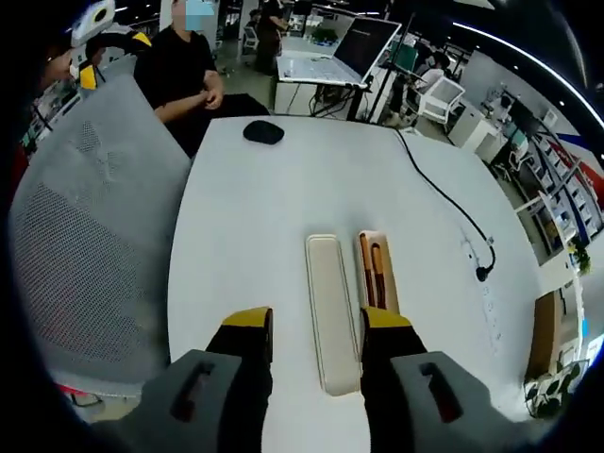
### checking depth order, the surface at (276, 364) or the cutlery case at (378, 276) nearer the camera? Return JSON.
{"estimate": "surface at (276, 364)"}

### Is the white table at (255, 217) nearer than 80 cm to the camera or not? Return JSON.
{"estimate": true}

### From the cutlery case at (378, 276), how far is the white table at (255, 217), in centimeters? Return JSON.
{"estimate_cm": 21.7}

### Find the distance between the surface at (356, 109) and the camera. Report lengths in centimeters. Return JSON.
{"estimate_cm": 74.7}

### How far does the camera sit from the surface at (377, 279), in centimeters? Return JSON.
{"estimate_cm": 28.0}

